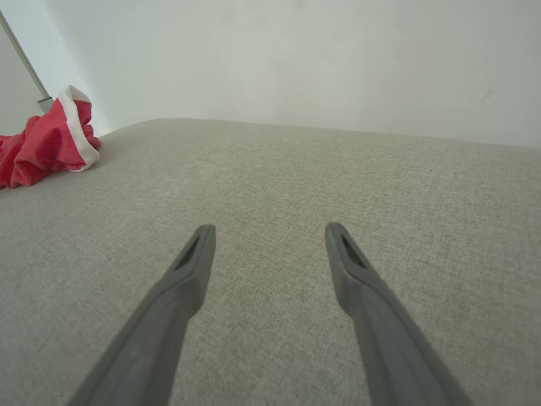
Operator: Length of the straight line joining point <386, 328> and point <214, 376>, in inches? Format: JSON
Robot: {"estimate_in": 2.9}
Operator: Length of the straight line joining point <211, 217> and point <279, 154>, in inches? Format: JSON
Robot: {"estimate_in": 3.8}
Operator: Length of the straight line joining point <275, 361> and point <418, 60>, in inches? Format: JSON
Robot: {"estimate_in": 16.3}
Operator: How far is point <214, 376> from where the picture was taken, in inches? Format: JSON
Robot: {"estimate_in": 4.1}
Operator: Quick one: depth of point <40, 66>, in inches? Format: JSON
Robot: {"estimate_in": 34.6}
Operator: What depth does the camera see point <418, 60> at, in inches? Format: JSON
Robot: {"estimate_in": 14.5}
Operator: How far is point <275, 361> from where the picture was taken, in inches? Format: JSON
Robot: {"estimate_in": 4.0}
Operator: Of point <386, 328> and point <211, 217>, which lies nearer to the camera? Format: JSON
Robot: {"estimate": "point <386, 328>"}
